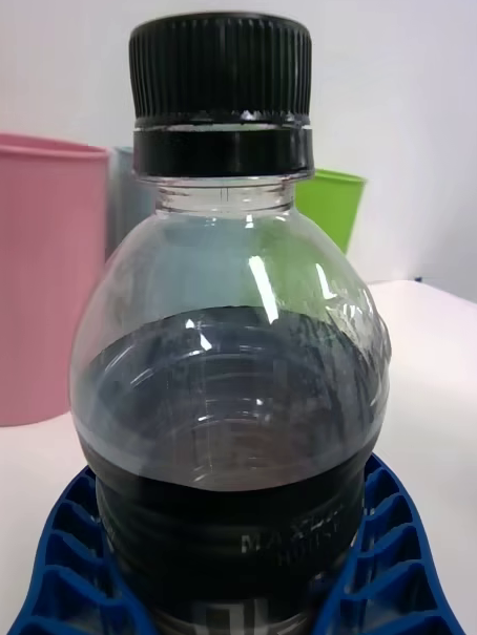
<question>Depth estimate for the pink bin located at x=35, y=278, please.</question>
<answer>11.9in</answer>
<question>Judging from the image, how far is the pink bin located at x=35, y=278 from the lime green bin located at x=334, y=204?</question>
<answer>13.7in</answer>
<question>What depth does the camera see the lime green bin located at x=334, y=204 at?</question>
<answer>19.6in</answer>
